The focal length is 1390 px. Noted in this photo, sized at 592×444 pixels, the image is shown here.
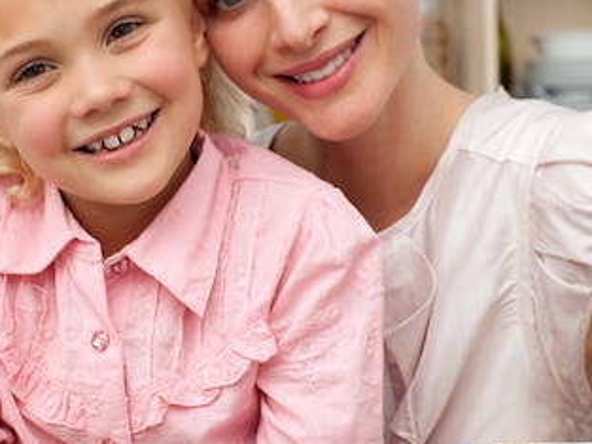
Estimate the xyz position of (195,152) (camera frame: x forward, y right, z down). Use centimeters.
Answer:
(122, -9, -6)

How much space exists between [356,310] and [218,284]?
11 centimetres

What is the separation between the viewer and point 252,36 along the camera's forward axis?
3.99 feet

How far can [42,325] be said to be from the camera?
3.67 ft

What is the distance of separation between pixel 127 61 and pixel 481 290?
1.58 ft

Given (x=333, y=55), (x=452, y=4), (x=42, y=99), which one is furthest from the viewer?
(x=452, y=4)

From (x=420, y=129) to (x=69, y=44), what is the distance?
0.50 metres

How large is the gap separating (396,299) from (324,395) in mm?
316

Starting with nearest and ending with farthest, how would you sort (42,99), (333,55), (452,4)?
(42,99) → (333,55) → (452,4)

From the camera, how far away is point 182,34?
1106 mm

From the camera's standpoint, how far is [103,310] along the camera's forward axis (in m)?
1.10

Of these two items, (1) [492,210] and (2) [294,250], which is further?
(1) [492,210]

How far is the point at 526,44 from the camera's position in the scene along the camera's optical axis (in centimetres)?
302

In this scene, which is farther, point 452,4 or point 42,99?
point 452,4

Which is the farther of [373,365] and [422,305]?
[422,305]

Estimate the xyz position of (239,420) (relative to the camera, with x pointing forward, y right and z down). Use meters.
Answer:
(1.10, -0.05, 0.16)

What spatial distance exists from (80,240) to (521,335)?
0.48 m

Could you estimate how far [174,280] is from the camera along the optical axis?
43.1 inches

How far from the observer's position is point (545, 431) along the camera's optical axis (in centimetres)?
139

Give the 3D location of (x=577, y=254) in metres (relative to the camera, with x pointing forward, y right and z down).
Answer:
(1.32, 0.26, 0.03)

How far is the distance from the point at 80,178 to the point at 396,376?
45 centimetres

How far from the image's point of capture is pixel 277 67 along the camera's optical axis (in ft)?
4.04

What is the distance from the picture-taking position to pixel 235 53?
1225 mm
